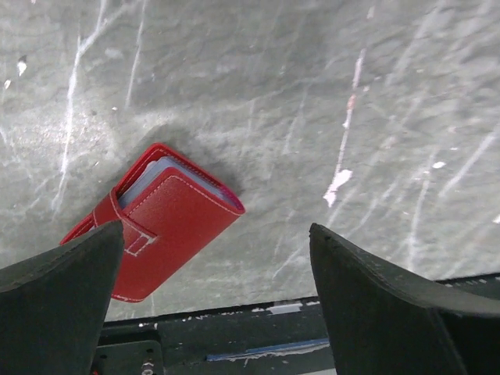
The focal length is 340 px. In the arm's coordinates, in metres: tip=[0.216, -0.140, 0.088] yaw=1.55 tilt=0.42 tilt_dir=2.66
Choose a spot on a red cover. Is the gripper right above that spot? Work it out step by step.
Red cover: pixel (175, 218)
Spot straight below the gripper: (199, 170)
Gap right in the image ≈ -0.016 m
Gap up in the image ≈ -0.025 m
Image right, in the arm's axes = (cos(yaw), sin(yaw)) = (cos(1.55), sin(1.55)) = (0.021, 1.000)
Image up, in the arm's axes = (-sin(yaw), cos(yaw)) = (-1.000, 0.021)
Move = gap right × image right + gap up × image up = -0.016 × (0.021, 1.000) + (-0.025) × (-1.000, 0.021) = (0.025, -0.017) m
New position = tip + move = (0.216, -0.140) + (0.025, -0.017) = (0.241, -0.157) m
Length of the move = √(0.025² + (-0.017)²) = 0.030 m
Lined up (within 0.02 m)? 0.030 ≥ 0.02, so no
